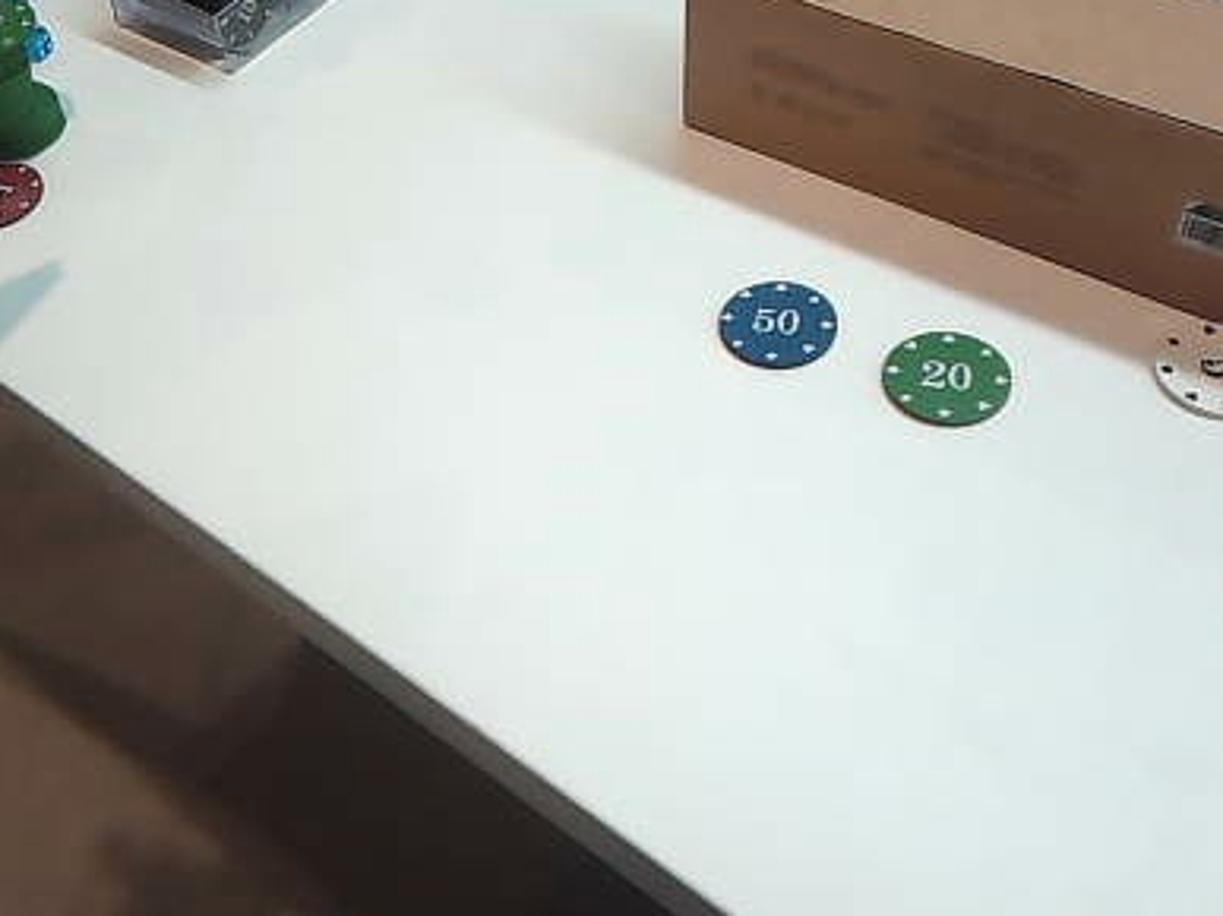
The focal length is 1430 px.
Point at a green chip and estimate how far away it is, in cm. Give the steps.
Position in the image: (943, 377)
Edge pixels: (883, 379), (1009, 379)
Size in the image = 1009 - 883 = 126 px
Real size ≈ 3.8 cm
Distance = focal length * real size / size in the image = 1430 * 3.8 / 126 = 43.1 cm
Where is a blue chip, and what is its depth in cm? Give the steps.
Position in the image: (775, 323)
Edge pixels: (718, 325), (835, 325)
Size in the image = 835 - 718 = 117 px
Real size ≈ 3.8 cm
Distance = focal length * real size / size in the image = 1430 * 3.8 / 117 = 46.4 cm
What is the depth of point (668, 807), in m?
0.373
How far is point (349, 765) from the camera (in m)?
1.185
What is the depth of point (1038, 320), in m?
0.464
